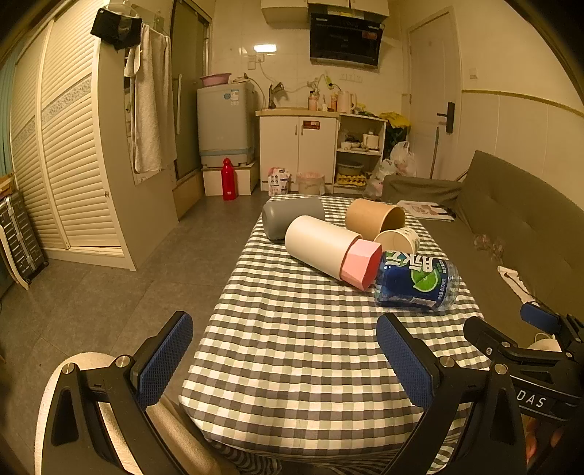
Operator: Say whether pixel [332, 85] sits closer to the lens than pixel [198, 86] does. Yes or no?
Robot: No.
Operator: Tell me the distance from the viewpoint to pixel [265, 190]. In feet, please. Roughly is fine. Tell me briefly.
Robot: 7 feet or so.
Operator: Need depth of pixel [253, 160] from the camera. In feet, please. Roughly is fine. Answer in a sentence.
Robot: Pixel [253, 160] sits about 7 feet away.
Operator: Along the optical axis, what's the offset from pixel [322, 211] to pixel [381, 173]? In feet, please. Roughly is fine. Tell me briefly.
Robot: 5 feet farther.
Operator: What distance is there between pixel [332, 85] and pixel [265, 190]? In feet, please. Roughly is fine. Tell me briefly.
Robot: Roughly 4 feet in a straight line.
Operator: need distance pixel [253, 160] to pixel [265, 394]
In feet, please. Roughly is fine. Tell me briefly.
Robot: Around 7 feet.
